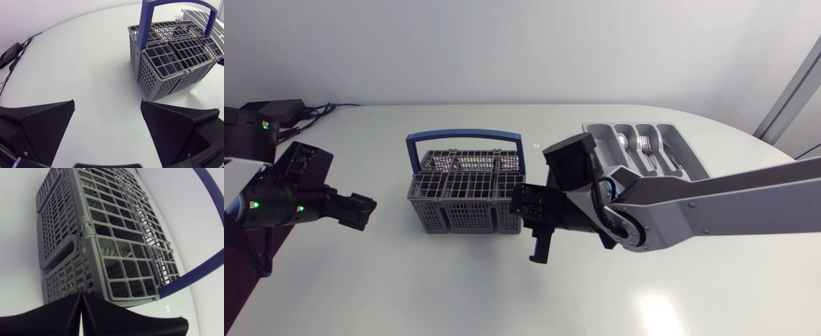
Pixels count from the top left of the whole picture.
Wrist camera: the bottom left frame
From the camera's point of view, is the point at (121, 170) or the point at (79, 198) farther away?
Farther: the point at (121, 170)
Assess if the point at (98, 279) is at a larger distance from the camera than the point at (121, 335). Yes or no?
yes
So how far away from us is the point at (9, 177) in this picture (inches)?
Close to 8.4 inches.
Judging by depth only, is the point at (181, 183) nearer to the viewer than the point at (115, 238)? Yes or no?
no
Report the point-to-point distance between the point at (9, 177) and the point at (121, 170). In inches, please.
Approximately 8.0 inches.
